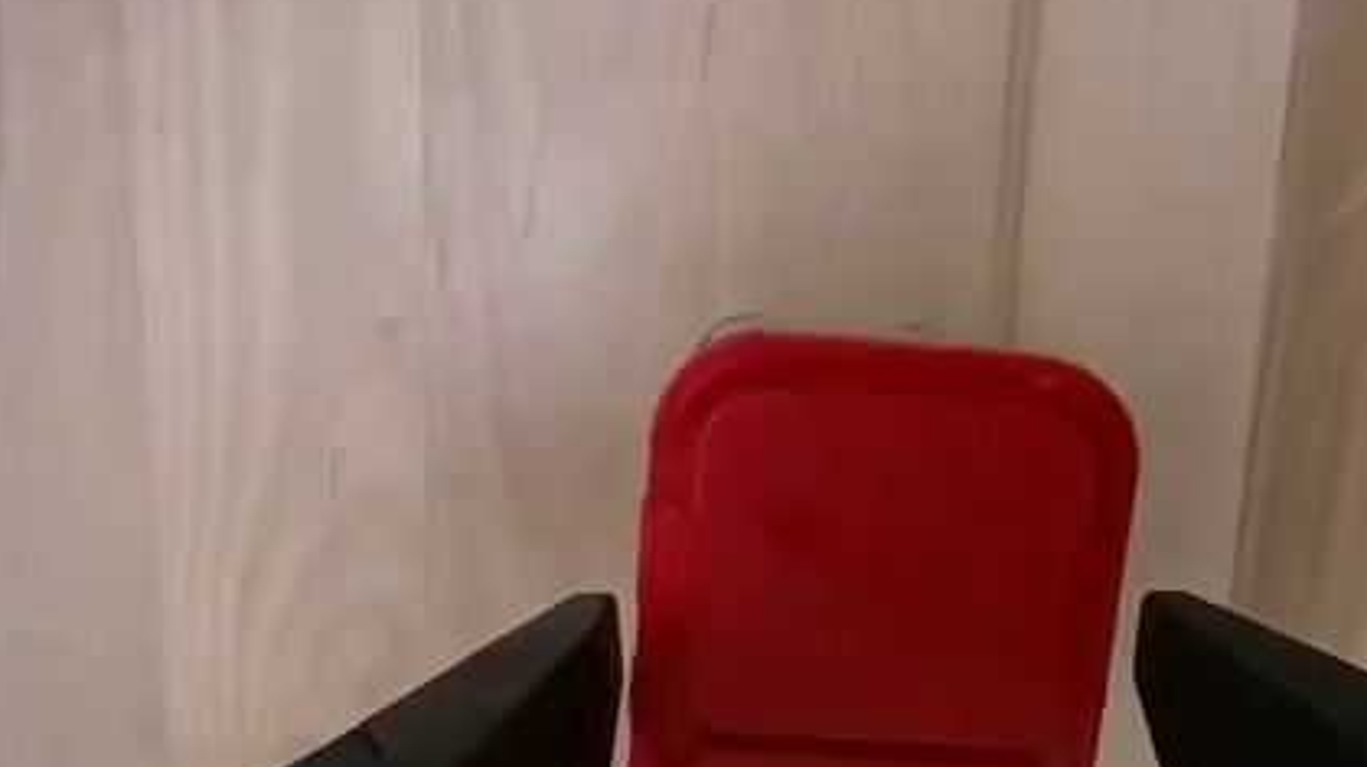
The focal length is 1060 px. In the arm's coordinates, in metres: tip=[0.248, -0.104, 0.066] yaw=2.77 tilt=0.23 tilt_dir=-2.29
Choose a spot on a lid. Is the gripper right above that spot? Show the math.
Lid: pixel (889, 478)
Where the gripper would land: (869, 655)
Offset right in the picture: about 0.001 m
Offset up in the picture: about 0.020 m
Picture right, in the arm's axes = (cos(yaw), sin(yaw)) = (cos(2.77), sin(2.77)) = (-0.932, 0.363)
Picture up, in the arm's axes = (-sin(yaw), cos(yaw)) = (-0.363, -0.932)
Move = offset right * picture right + offset up * picture up = 0.001 * (-0.932, 0.363) + 0.020 * (-0.363, -0.932) = (-0.008, -0.018) m
Goal = tip + move = (0.248, -0.104) + (-0.008, -0.018) = (0.240, -0.122) m
Length of the move = sqrt((-0.008)^2 + (-0.018)^2) = 0.01970 m
Lined up (within 0.02 m)? 0.01970 < 0.02, so yes
